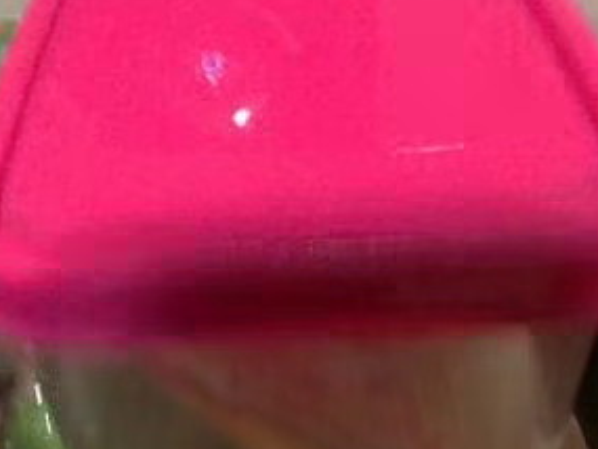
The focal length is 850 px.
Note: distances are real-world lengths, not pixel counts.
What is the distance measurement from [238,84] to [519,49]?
0.025m

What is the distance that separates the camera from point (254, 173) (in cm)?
6.3

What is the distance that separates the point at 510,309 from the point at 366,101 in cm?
2.0

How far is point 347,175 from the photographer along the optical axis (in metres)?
0.063

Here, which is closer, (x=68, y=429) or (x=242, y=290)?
(x=242, y=290)

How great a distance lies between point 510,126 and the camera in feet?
0.218

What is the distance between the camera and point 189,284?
0.194 feet

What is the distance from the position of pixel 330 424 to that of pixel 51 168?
0.036 meters

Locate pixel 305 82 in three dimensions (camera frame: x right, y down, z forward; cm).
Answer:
(0.0, -1.2, 7.2)

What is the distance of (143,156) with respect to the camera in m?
0.065

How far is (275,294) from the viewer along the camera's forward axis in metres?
0.060

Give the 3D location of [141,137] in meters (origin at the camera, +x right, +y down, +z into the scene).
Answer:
(-0.013, -0.007, 0.067)

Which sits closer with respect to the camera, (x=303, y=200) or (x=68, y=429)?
(x=303, y=200)

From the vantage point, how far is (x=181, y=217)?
0.197 feet

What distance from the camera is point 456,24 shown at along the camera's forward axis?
78 mm

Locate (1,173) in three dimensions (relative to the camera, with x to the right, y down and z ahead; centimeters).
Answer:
(-2.3, -0.4, 6.4)

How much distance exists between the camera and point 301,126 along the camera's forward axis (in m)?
0.068

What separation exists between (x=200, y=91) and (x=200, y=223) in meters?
0.017

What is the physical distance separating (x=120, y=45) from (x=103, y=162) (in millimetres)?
18

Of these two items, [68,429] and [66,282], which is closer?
[66,282]
